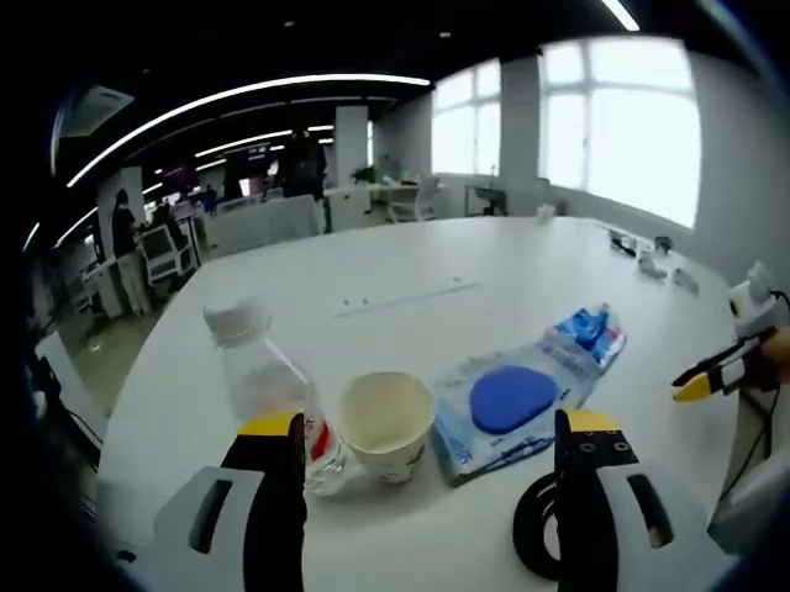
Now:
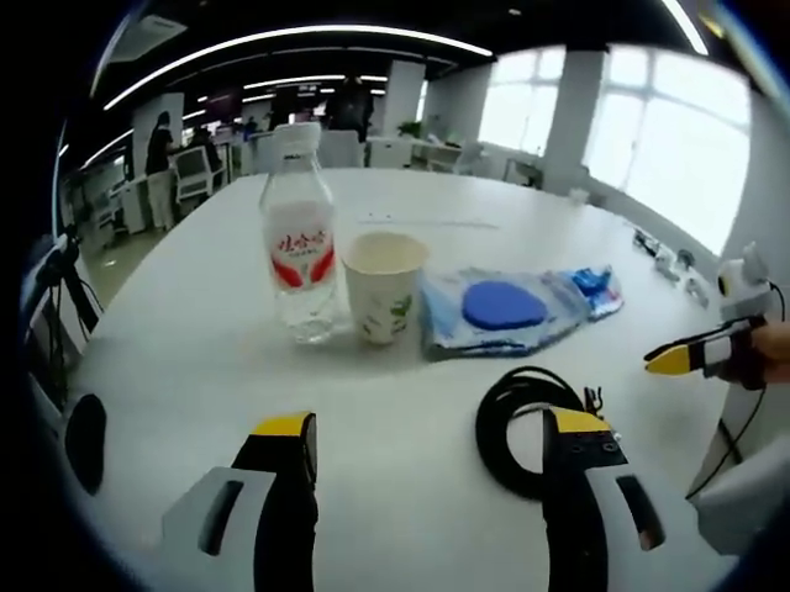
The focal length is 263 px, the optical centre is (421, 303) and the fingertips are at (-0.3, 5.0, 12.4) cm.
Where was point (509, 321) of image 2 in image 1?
[523, 416]
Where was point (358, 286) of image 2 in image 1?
[366, 457]
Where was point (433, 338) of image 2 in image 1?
[453, 468]
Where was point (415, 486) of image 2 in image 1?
out of view
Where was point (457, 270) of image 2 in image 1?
[456, 367]
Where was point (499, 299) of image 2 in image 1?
[507, 390]
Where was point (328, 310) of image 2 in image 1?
[336, 463]
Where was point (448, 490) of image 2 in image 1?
out of view
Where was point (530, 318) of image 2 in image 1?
[542, 403]
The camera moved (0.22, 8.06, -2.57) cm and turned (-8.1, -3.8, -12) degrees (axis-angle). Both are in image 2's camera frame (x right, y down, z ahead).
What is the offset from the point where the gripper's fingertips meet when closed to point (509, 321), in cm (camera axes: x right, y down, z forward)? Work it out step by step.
Match in image 1: (523, 416)
Lens distortion: too large to triangulate
Depth by eye: about 26.3 cm
Right of the camera: about 9.1 cm
Down from the camera: about 1.8 cm
From the fingertips = (right, down, depth) - fingertips = (9.1, 1.8, 26.3) - (-0.3, 5.0, 12.4) = (9.4, -3.2, 13.9) cm
Would the fingertips close on that exact spot? no
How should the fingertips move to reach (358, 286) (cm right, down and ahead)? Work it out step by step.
Match in image 1: (366, 457)
Lens distortion: too large to triangulate
Depth by eye: about 18.3 cm
Right of the camera = (x - centre x) * depth / focal length = (358 - 421) * 18.3 / 263 = -4.4 cm
Down from the camera = (y - centre y) * depth / focal length = (286 - 303) * 18.3 / 263 = -1.2 cm
From the fingertips = (right, down, depth) - fingertips = (-4.4, -1.2, 18.3) - (-0.3, 5.0, 12.4) = (-4.1, -6.2, 5.9) cm
Would the fingertips close on that exact spot? no
